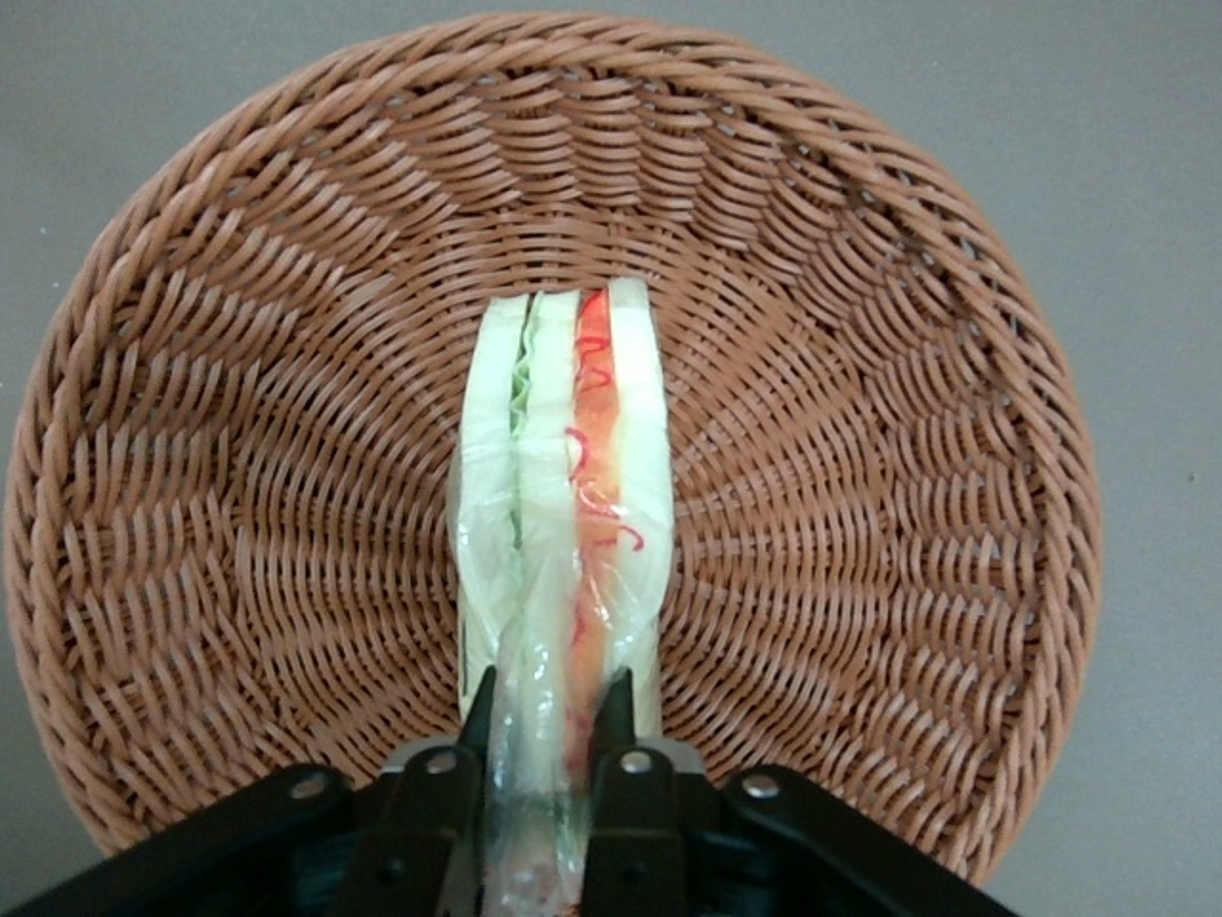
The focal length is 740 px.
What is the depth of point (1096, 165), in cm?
24.7
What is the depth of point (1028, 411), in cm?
19.3
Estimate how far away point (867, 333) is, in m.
0.22
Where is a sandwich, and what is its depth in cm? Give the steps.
Pixel: (568, 497)
Edge pixels: (459, 597), (665, 597)
Apparent size = 665 - 459 = 206 px
Actual size ≈ 4.4 cm
Depth = focal length · actual size / apparent size = 740 · 4.4 / 206 = 15.8 cm
